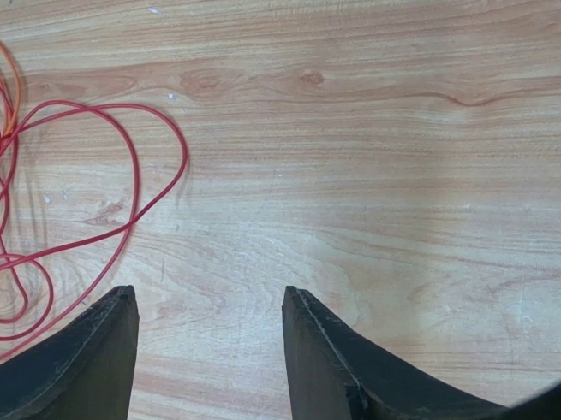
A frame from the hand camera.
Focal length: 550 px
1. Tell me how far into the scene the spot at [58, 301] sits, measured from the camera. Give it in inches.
10.3 in
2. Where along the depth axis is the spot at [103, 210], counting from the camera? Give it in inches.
10.1 in
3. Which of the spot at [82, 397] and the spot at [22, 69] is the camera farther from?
The spot at [22, 69]
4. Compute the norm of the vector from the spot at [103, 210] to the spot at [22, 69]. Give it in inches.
3.4 in
